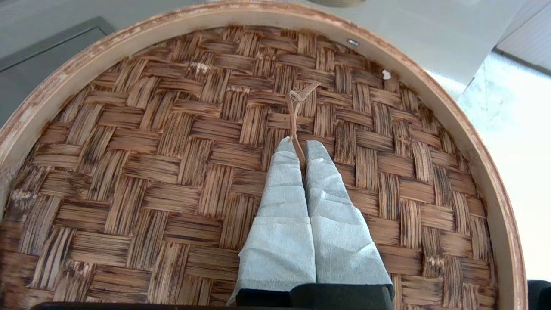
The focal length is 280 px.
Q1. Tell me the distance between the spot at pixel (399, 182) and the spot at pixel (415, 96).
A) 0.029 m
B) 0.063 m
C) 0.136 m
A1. B)

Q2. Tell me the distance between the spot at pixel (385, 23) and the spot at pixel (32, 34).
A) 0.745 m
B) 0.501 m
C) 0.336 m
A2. A)

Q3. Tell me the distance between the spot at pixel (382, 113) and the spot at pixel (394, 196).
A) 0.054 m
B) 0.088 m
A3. A)

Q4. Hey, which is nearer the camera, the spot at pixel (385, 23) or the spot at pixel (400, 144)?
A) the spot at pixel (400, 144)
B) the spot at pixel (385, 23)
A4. A)

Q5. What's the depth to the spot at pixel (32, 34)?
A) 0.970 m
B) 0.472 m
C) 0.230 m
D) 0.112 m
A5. B)

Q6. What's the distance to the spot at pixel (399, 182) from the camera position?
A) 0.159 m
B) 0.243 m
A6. A)

